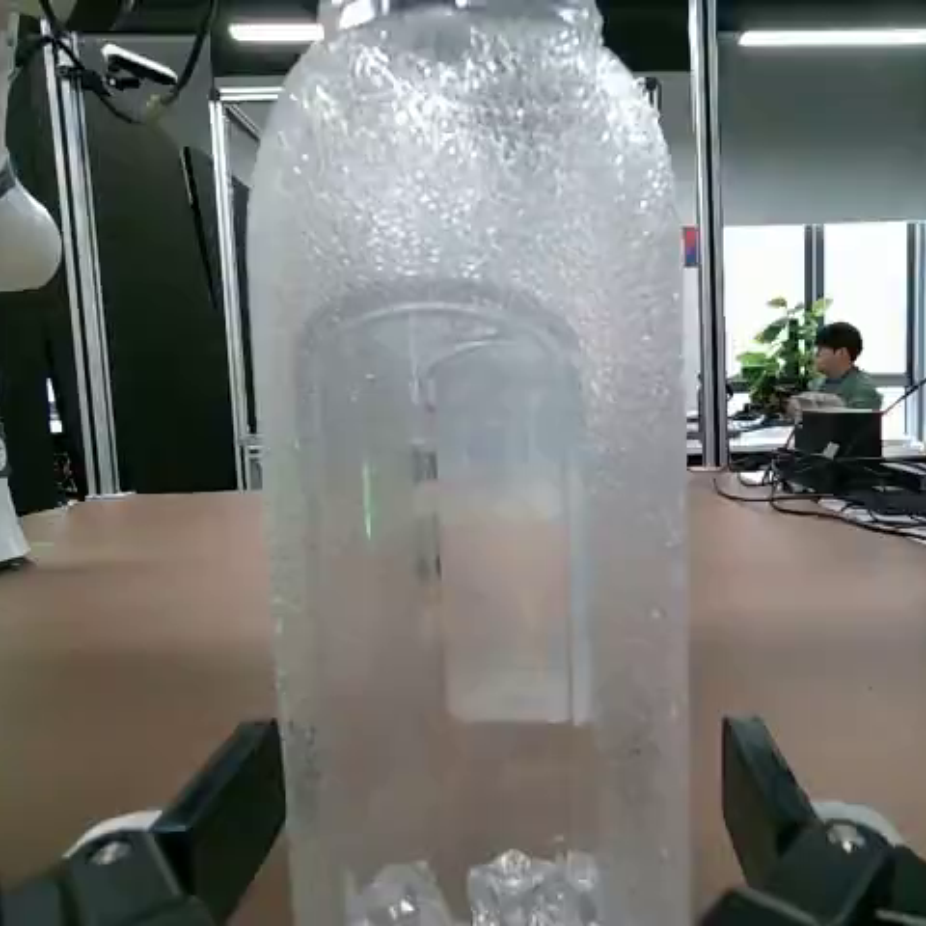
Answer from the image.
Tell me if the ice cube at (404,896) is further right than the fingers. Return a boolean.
false

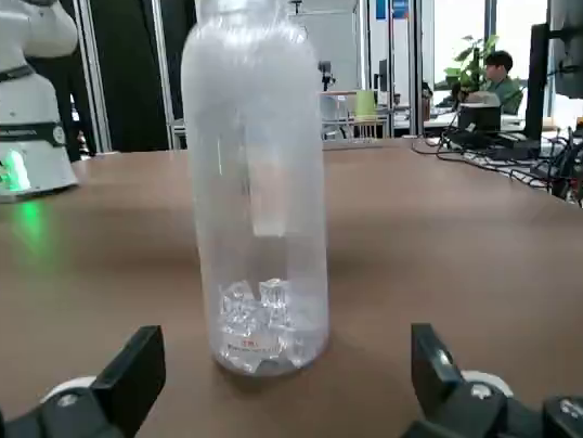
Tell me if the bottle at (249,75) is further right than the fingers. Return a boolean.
false

